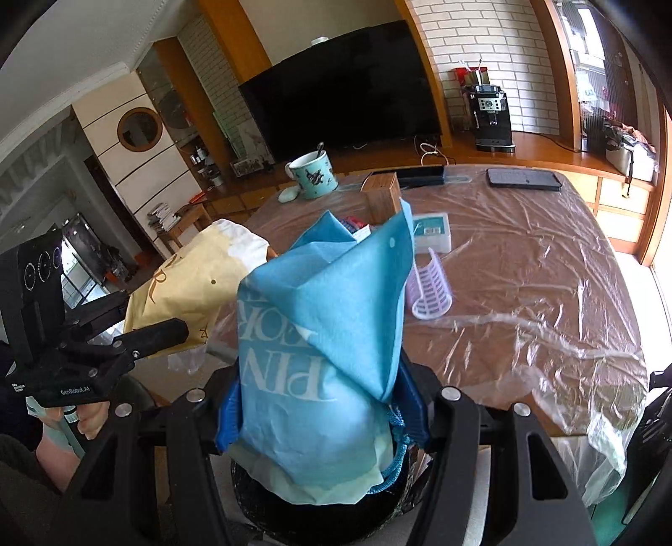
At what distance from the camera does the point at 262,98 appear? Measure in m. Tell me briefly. In camera coordinates, the point at 262,98 has a depth of 1.424 m.
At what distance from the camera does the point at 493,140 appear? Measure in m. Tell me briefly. In camera coordinates, the point at 493,140 has a depth of 0.994 m.
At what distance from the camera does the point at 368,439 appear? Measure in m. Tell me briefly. In camera coordinates, the point at 368,439 has a depth of 0.079 m.
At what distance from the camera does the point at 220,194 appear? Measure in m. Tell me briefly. In camera coordinates, the point at 220,194 has a depth of 2.288 m.
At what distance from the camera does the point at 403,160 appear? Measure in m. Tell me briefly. In camera coordinates, the point at 403,160 has a depth of 1.231 m.
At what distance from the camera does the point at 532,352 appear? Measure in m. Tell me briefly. In camera coordinates, the point at 532,352 has a depth of 0.164 m.
